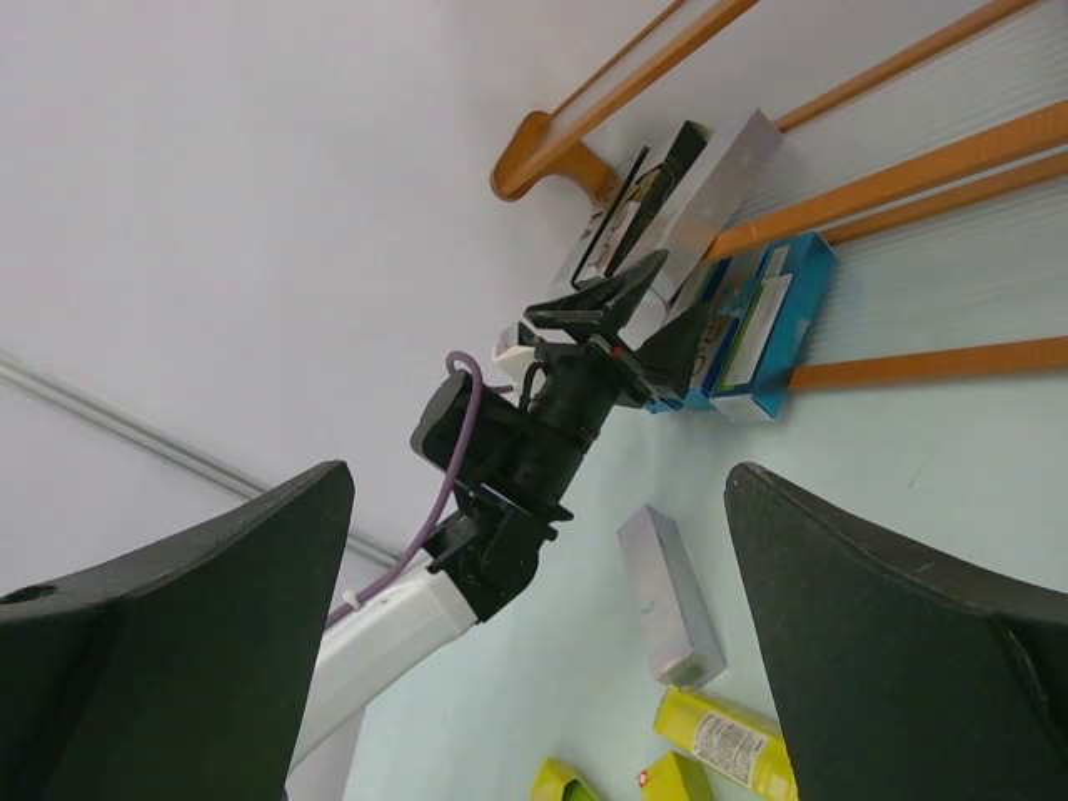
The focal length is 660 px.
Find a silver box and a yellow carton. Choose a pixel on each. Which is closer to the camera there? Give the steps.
Silver box: pixel (676, 624), depth ≈ 50.4 cm
Yellow carton: pixel (676, 776), depth ≈ 43.7 cm
Comparison: 43.7 < 50.4
Closer to the camera: yellow carton
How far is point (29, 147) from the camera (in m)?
0.71
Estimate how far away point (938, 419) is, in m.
0.45
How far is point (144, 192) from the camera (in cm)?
74.5
